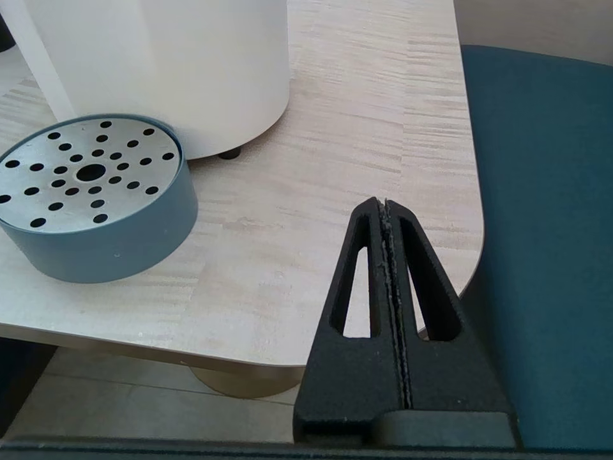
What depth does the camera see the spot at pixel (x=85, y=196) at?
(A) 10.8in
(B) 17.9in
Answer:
A
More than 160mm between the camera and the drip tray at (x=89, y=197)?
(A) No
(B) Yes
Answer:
B
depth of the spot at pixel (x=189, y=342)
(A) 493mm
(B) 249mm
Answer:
B
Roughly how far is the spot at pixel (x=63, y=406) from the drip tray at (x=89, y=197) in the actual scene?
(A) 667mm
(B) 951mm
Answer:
B
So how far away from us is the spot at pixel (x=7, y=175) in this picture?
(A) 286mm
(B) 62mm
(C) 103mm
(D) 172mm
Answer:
A
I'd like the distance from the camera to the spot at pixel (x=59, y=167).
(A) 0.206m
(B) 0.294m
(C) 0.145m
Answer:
B
